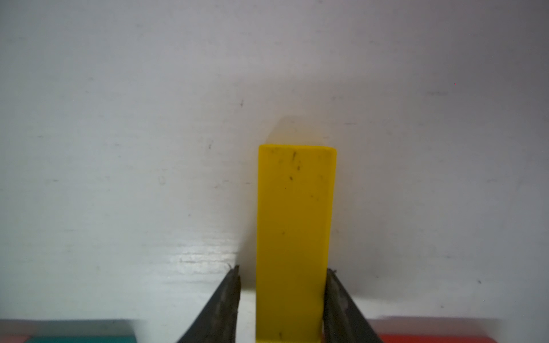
If the jaws kept going straight ahead, would they pass within 32 mm of the yellow bar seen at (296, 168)? Yes or no?
no

